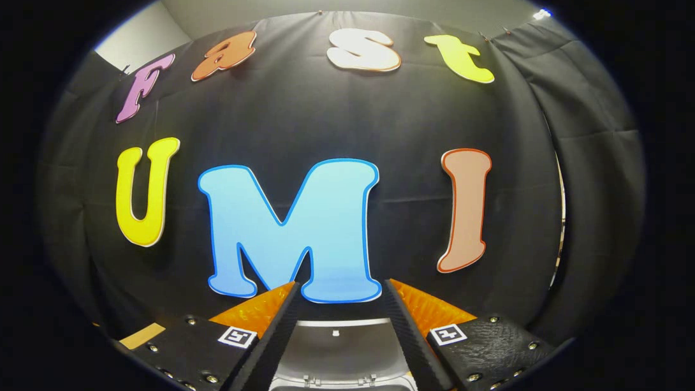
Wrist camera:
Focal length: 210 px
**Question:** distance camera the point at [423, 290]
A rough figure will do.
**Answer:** 0.36 meters from the camera.

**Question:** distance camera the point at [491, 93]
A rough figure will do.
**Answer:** 0.39 meters from the camera.

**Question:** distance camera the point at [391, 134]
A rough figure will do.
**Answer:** 0.36 meters from the camera.

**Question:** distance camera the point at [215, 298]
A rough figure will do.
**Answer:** 0.32 meters from the camera.

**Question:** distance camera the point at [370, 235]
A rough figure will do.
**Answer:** 0.35 meters from the camera.

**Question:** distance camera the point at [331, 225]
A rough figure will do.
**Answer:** 0.34 meters from the camera.

